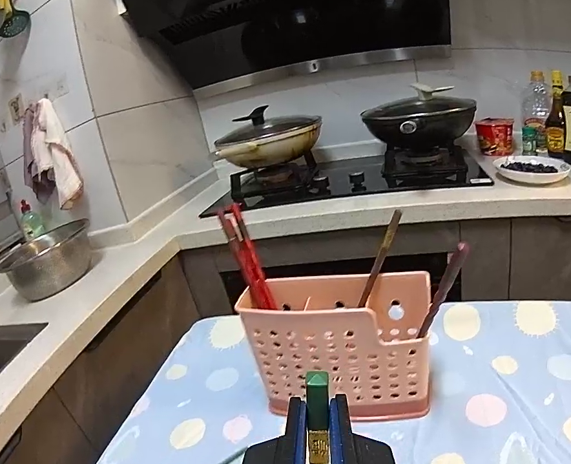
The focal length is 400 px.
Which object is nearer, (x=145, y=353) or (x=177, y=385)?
(x=177, y=385)

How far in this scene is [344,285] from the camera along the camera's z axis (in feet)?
1.332

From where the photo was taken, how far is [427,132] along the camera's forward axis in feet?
3.103

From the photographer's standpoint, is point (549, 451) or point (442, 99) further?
point (442, 99)

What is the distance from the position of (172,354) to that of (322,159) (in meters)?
0.975

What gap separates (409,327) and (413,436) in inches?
4.54

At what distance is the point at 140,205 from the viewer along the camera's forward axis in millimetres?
1089

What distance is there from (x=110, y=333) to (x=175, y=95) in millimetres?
897

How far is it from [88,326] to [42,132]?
0.616m

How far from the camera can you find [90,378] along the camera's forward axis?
0.657 m

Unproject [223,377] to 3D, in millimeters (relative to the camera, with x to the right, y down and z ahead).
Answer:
(-87, 193, 509)

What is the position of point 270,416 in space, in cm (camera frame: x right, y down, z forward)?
(-1.9, 20.9, 42.4)

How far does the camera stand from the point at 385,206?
2.778 feet

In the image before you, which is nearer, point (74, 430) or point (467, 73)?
point (74, 430)

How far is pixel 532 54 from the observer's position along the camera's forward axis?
109.1cm

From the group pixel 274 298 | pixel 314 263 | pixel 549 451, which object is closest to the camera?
pixel 549 451

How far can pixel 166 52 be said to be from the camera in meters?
1.231

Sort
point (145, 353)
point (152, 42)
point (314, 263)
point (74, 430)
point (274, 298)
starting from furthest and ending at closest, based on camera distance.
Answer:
point (152, 42)
point (314, 263)
point (145, 353)
point (74, 430)
point (274, 298)

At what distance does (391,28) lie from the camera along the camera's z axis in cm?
111.0

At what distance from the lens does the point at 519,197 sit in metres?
0.759

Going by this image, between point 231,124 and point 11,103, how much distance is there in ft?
2.632

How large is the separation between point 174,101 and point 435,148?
33.94 inches

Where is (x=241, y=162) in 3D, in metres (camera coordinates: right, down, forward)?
(-0.124, -0.199, 1.123)
